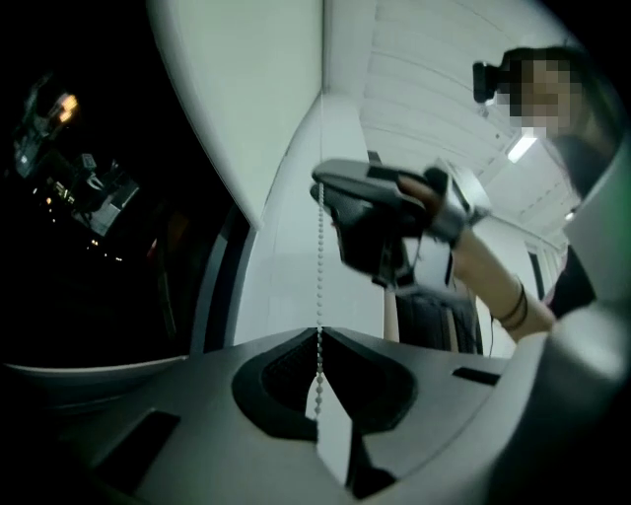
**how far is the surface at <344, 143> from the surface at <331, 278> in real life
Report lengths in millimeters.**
444 mm

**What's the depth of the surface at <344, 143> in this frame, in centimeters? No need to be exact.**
42 cm

